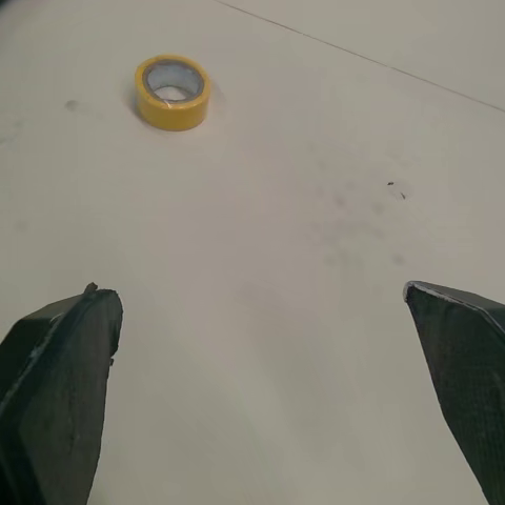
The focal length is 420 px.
Input: Let's figure out how wide the tape roll at (x=170, y=83) is.
Output: 4.3 cm
